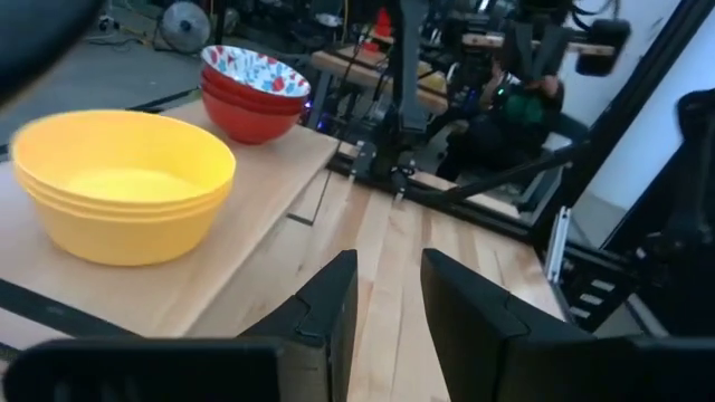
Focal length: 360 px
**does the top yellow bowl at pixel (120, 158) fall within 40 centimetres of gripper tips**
yes

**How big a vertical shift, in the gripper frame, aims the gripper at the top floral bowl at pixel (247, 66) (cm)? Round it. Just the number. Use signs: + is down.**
-6

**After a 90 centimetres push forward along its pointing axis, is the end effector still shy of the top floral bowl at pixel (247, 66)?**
no

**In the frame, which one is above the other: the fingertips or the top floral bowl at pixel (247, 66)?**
the top floral bowl at pixel (247, 66)

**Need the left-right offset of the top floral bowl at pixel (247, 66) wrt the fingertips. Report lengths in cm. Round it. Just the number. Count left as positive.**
+15

